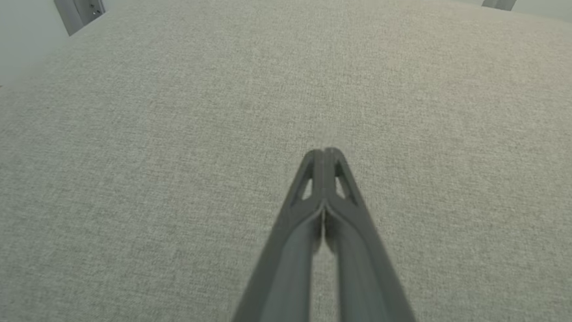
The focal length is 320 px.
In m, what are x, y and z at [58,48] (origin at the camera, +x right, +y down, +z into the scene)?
(-0.218, -0.108, 0.308)

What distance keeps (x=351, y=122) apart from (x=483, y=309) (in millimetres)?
134

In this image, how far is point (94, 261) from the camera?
6.56 inches

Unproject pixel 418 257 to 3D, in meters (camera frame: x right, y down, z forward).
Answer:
(0.071, 0.052, 0.167)

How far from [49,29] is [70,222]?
2.329 ft

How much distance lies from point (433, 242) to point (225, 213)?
0.116m

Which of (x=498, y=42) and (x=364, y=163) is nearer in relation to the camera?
(x=364, y=163)

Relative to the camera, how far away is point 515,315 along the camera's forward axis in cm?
15.2

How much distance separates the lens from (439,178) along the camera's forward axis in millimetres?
193

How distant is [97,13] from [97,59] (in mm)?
734

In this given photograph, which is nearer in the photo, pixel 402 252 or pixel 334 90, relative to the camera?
pixel 402 252

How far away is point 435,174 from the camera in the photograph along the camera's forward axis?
195mm

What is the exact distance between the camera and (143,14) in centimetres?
33.8

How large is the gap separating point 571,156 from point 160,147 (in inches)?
11.06

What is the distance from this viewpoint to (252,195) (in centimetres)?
18.6

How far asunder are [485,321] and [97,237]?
20.2 centimetres

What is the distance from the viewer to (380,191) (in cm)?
18.7

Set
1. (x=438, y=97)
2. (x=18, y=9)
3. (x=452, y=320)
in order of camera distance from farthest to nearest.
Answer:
(x=18, y=9) → (x=438, y=97) → (x=452, y=320)

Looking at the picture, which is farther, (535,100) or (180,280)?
(535,100)

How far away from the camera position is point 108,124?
21.8 cm

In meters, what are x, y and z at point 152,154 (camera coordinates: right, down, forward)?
(-0.082, -0.004, 0.203)

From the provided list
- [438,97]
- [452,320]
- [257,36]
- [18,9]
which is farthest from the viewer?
[18,9]

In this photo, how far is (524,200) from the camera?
0.604ft
